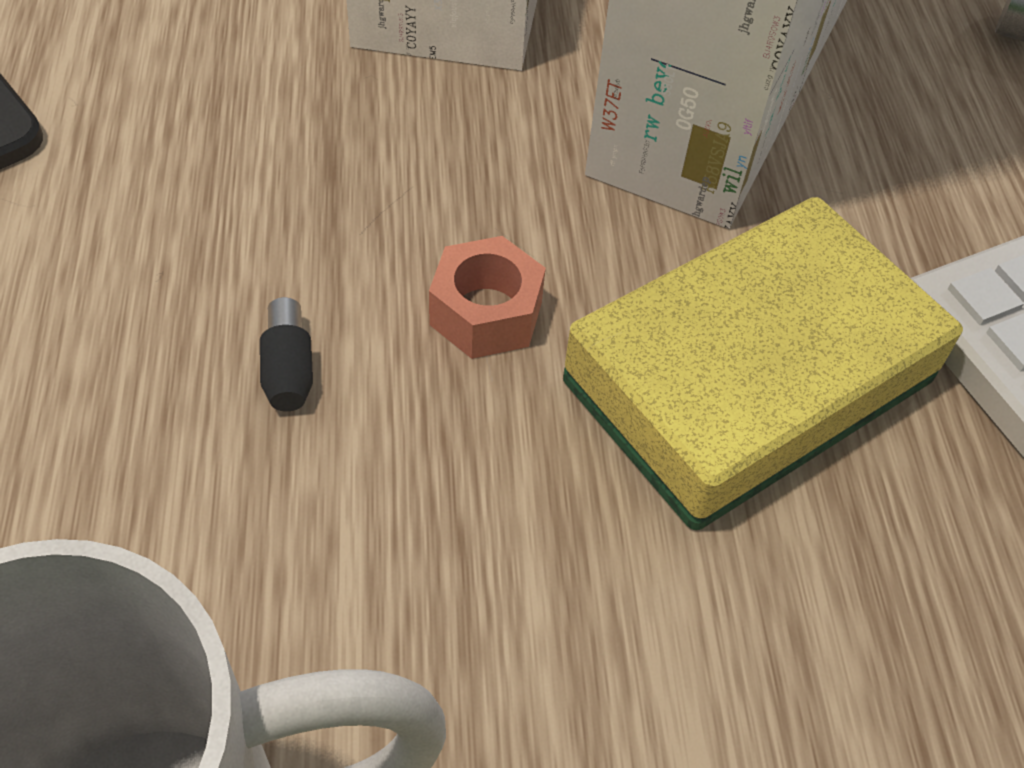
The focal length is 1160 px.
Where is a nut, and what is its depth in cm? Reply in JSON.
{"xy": [486, 273], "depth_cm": 36.6}
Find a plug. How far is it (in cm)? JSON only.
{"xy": [285, 356], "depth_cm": 33.4}
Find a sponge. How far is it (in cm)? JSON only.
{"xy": [755, 358], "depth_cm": 32.6}
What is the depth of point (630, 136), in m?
0.38
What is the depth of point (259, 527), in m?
0.32
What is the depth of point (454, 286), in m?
0.35
